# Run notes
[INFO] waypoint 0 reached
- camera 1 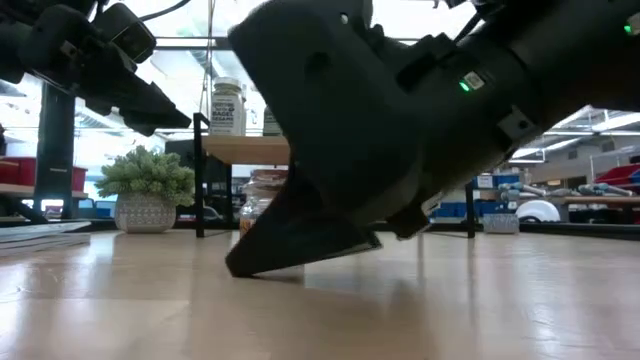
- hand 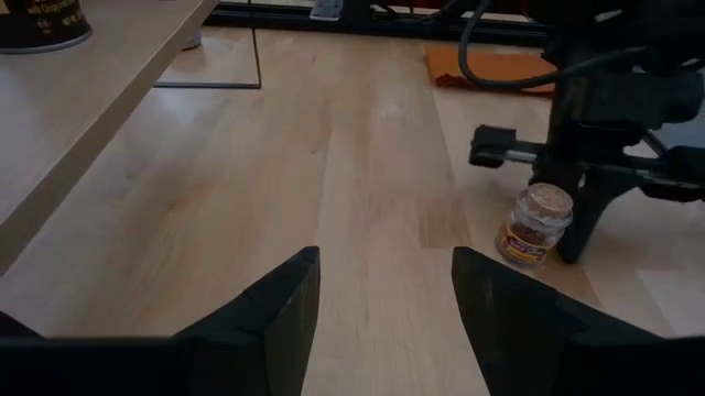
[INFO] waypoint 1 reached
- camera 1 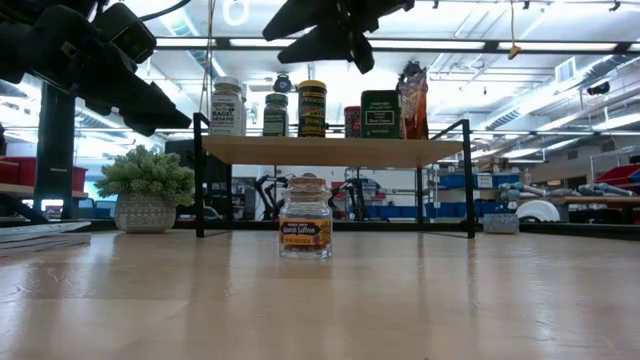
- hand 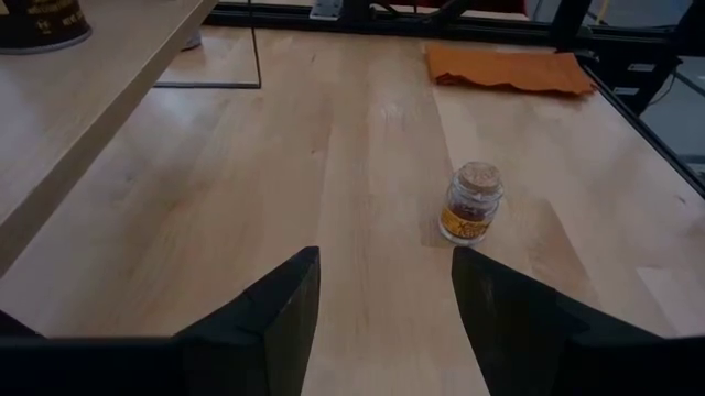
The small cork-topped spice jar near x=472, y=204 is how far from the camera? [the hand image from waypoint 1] 26.9 cm.
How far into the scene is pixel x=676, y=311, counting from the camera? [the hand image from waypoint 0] 27.1 cm.
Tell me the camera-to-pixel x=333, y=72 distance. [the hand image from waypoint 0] 52.6 cm.
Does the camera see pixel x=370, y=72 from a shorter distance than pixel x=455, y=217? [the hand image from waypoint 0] No.
